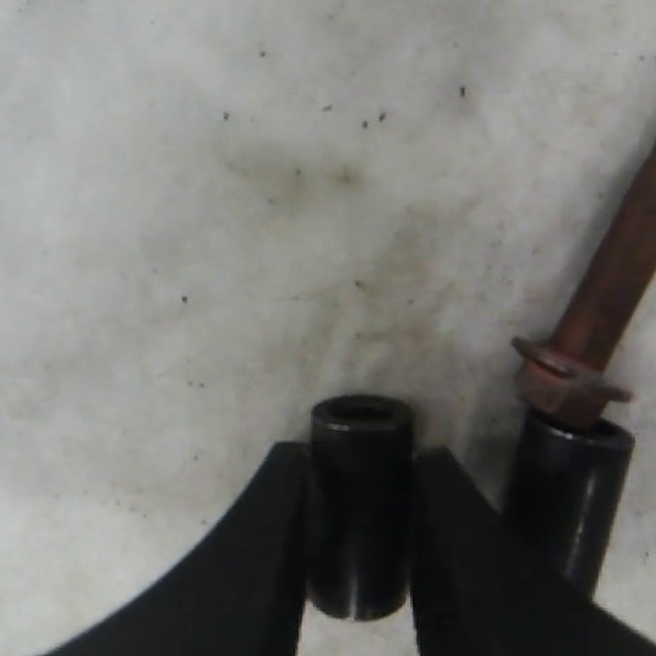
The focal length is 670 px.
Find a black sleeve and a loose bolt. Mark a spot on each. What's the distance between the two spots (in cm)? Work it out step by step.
Black sleeve: pixel (360, 535), depth ≈ 10.9 cm
Loose bolt: pixel (634, 233), depth ≈ 10.7 cm
Offset in the image plane ≈ 6.5 cm
Depth offset = 10.9 − 10.7 = 0.2 cm
Straight-line distance = √(offset in the image plane² + depth offset²) = √(6.5² + 0.2²) = 6.5 cm
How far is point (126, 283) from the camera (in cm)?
11.8
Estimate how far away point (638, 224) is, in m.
0.107
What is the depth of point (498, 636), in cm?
6.3
